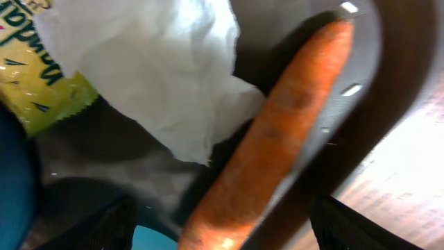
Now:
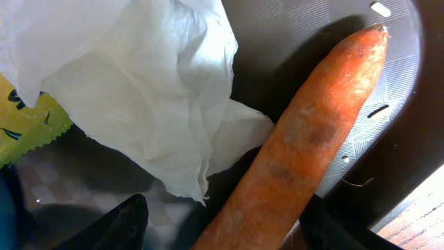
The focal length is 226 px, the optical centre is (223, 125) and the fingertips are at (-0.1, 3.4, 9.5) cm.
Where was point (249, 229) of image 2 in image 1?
[245, 182]
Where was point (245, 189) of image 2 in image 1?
[242, 150]
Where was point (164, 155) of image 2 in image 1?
[175, 123]
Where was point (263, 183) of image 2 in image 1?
[257, 143]
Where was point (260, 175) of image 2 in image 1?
[255, 137]
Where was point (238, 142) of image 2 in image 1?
[237, 113]
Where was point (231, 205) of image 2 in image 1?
[230, 166]
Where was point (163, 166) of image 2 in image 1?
[173, 134]
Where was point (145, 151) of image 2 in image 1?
[159, 120]
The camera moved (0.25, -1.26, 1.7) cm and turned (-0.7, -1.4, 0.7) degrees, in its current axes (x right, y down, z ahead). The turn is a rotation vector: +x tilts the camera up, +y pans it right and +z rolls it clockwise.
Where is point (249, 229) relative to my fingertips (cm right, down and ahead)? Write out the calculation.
Match in image 1: (245, 182)
Lens distortion: small
Corrected for the turn = (245, 182) rotated by (0.7, 1.4, -0.7) degrees = (251, 179)
Parallax in y = 179 - 229 = -50 px
Pixels from centre = 179 - 125 = 54 px
Depth = (focal length * move down - pixels from centre * move ahead) / parallax = (226 * (-1.26) - 54 * 1.7) / (-50) = (-284.76 - 91.8) / (-50) = -376.56 / (-50) = 7.5 cm
Right of the camera = (x - centre x) * depth / focal length = (249 - 223) * 7.5 / 226 = 0.9 cm
Down from the camera = (y - centre y) * depth / focal length = (229 - 125) * 7.5 / 226 = 3.5 cm
From the fingertips = (right, down, depth) - fingertips = (0.9, 3.5, 7.5) - (-0.1, 3.4, 9.5) = (1.0, 0.1, -2.0) cm
If I closed now, would that point be between the fingertips? yes
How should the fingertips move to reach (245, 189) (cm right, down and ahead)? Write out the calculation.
Match in image 1: (242, 150)
Lens distortion: small
Corrected for the turn = (242, 150) rotated by (0.7, 1.4, -0.7) degrees = (248, 147)
Parallax in y = 147 - 189 = -42 px
Pixels from centre = 147 - 125 = 22 px
Depth = (focal length * move down - pixels from centre * move ahead) / parallax = (226 * (-1.26) - 22 * 1.7) / (-42) = (-284.76 - 37.4) / (-42) = -322.16 / (-42) = 7.7 cm
Right of the camera = (x - centre x) * depth / focal length = (245 - 223) * 7.7 / 226 = 0.7 cm
Down from the camera = (y - centre y) * depth / focal length = (189 - 125) * 7.7 / 226 = 2.2 cm
From the fingertips = (right, down, depth) - fingertips = (0.7, 2.2, 7.7) - (-0.1, 3.4, 9.5) = (0.8, -1.2, -1.8) cm
If I closed now, would that point be between the fingertips? no
